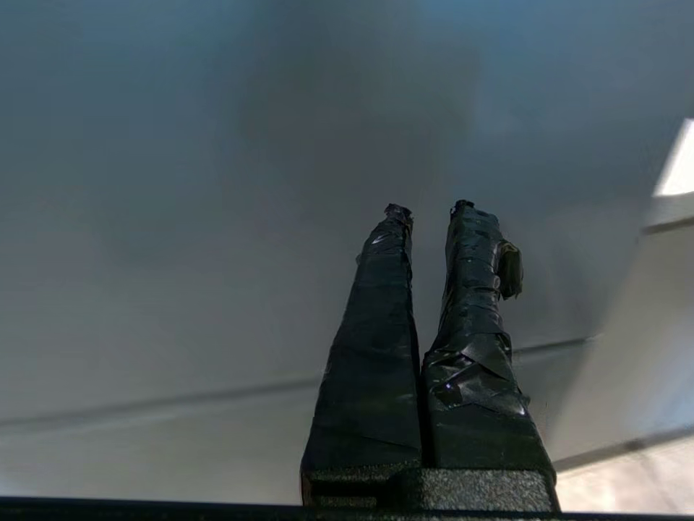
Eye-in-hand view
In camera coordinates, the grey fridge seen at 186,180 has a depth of 253 mm.
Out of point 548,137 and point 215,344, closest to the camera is point 548,137.
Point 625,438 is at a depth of 969 mm.
